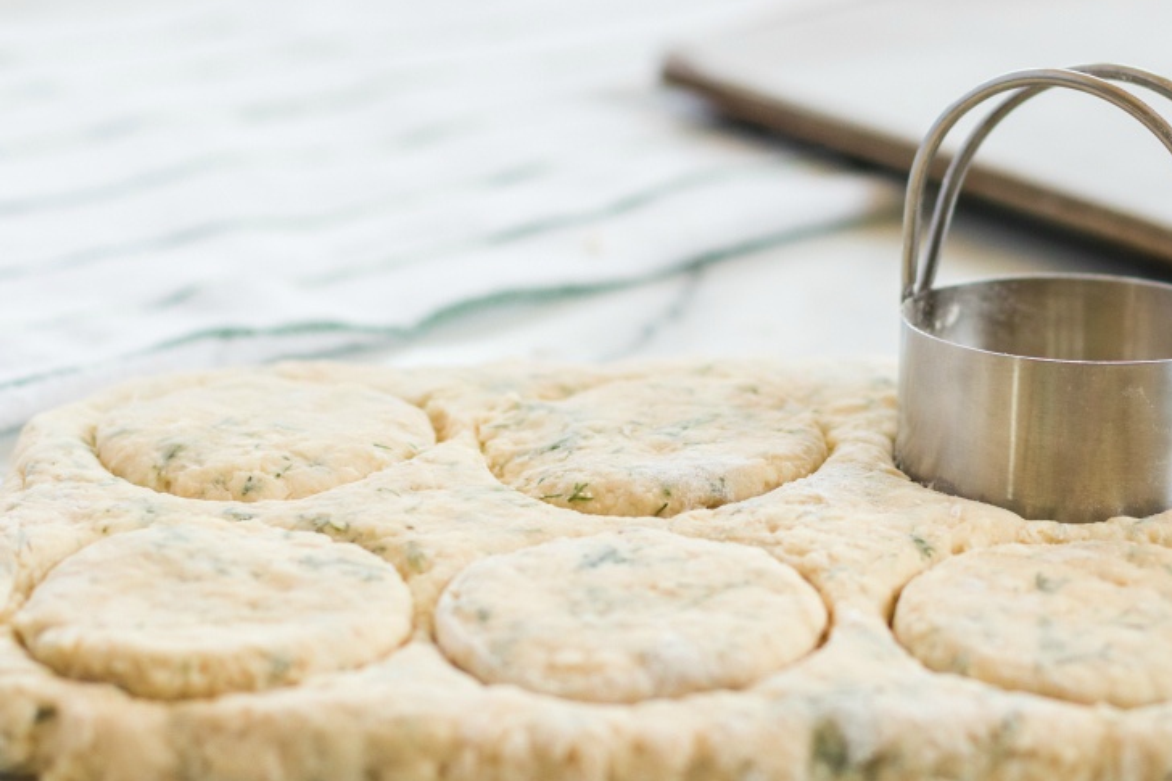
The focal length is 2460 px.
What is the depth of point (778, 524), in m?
0.441
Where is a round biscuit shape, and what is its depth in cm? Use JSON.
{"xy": [214, 611], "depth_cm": 40.2}
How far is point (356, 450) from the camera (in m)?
0.465
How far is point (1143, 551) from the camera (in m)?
0.430
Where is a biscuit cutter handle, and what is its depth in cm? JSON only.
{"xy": [1159, 128], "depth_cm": 43.0}
